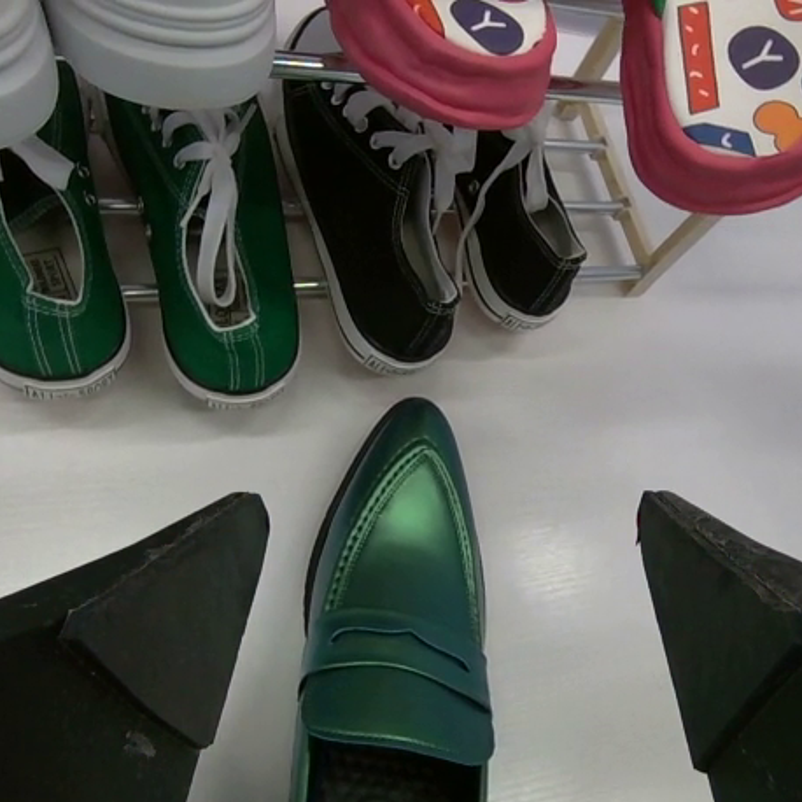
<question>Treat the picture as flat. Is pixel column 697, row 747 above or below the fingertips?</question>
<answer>below</answer>
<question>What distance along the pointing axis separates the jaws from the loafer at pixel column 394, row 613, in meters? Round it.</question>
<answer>approximately 0.05m</answer>
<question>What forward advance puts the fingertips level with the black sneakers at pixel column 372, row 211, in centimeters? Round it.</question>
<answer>approximately 25cm</answer>
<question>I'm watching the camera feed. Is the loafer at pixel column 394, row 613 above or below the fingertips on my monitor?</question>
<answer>below</answer>
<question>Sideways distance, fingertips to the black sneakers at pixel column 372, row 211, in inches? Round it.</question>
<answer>left 2in</answer>
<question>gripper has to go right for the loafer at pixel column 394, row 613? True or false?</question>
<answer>false</answer>
